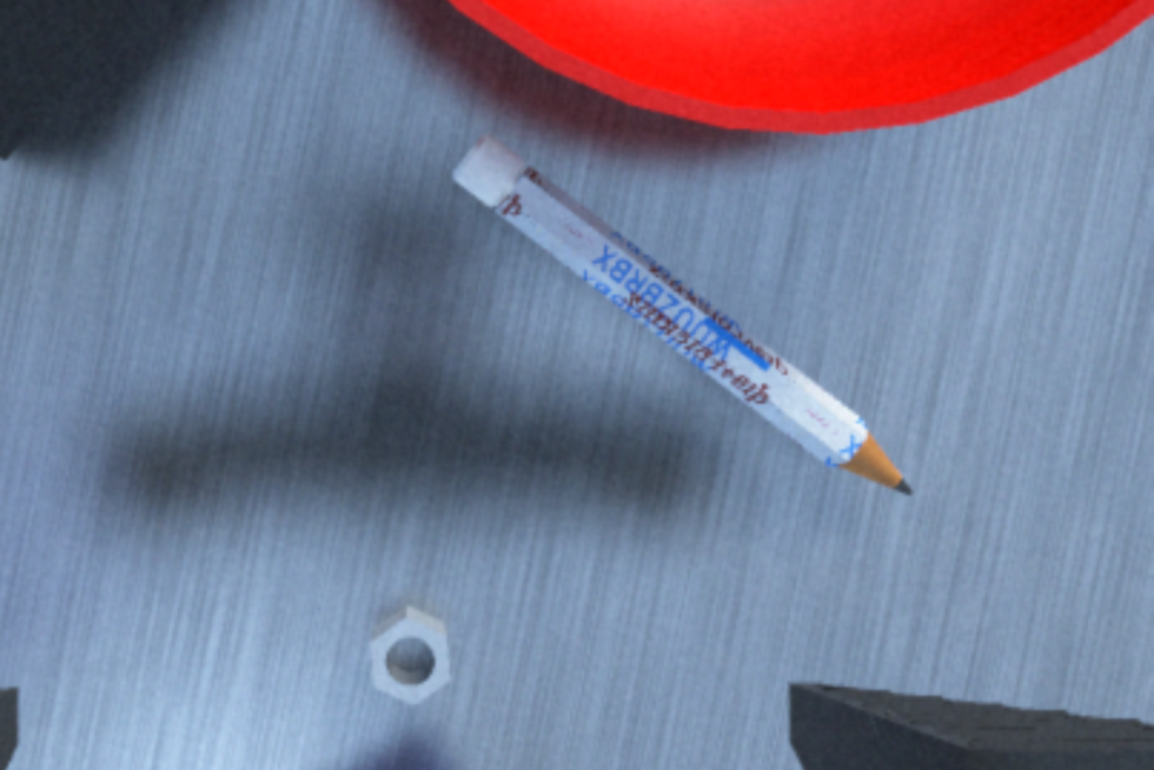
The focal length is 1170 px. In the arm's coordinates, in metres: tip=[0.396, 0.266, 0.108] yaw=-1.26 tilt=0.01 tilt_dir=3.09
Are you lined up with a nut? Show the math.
Nut: pixel (410, 679)
Spot straight below the gripper: (406, 585)
Gap right in the picture: about 0.001 m
Gap up in the picture: about -0.014 m
Picture right, in the arm's axes = (cos(yaw), sin(yaw)) = (cos(-1.26), sin(-1.26)) = (0.306, -0.952)
Picture up, in the arm's axes = (-sin(yaw), cos(yaw)) = (0.952, 0.306)
Move = gap right * picture right + gap up * picture up = 0.001 * (0.306, -0.952) + (-0.014) * (0.952, 0.306) = (-0.013, -0.005) m
New position = tip + move = (0.396, 0.266) + (-0.013, -0.005) = (0.383, 0.261) m
Distance to move = sqrt((-0.013)^2 + (-0.005)^2) = 0.014 m
Lined up (within 0.02 m)? 0.014 < 0.02, so yes
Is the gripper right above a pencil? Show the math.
Pencil: pixel (674, 310)
Spot straight below the gripper: (406, 585)
Gap right in the picture: about 0.044 m
Gap up in the picture: about 0.049 m
Picture right, in the arm's axes = (cos(yaw), sin(yaw)) = (cos(-1.26), sin(-1.26)) = (0.306, -0.952)
Picture up, in the arm's axes = (-sin(yaw), cos(yaw)) = (0.952, 0.306)
Move = gap right * picture right + gap up * picture up = 0.044 * (0.306, -0.952) + 0.049 * (0.952, 0.306) = (0.060, -0.027) m
New position = tip + move = (0.396, 0.266) + (0.060, -0.027) = (0.456, 0.239) m
Distance to move = sqrt(0.060^2 + (-0.027)^2) = 0.066 m
Lined up (within 0.02 m)? 0.066 >= 0.02, so no
